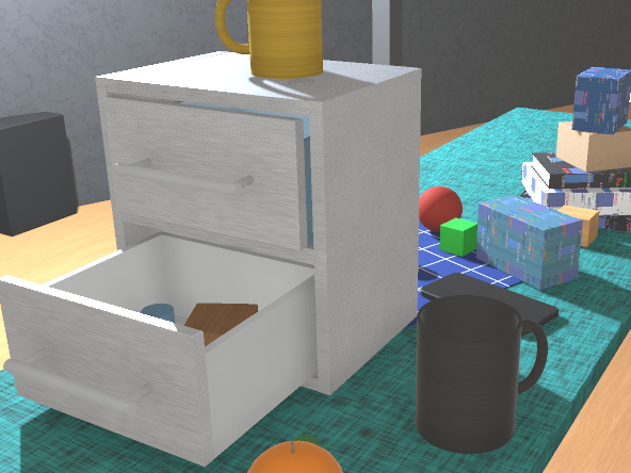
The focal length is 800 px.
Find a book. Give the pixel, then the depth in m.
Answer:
(610, 178), 1.160 m

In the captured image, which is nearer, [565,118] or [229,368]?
[229,368]

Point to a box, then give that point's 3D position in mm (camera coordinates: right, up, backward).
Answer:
(529, 241), at (261, -6, -970)

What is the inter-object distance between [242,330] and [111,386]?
0.121 m

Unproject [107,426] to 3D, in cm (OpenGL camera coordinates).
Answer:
(-17.8, -16.3, -70.7)

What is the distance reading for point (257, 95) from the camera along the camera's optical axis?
27.71 inches

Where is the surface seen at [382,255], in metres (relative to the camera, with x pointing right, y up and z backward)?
(0.068, -0.019, -0.814)

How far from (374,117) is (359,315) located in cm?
19.5

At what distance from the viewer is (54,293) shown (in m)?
0.693

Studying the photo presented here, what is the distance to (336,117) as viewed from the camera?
2.271 ft

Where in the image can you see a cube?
(458,237)

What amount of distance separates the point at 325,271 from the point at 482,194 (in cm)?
66.9

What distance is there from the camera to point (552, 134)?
1.692 metres

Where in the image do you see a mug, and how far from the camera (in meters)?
(278,25), 0.759 meters

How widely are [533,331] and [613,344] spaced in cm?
20.4

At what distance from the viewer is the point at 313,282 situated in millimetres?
752

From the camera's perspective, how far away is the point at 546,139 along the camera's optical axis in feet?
5.446

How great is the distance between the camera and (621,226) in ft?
3.772

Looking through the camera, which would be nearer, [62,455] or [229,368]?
[229,368]

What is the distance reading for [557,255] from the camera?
966 mm
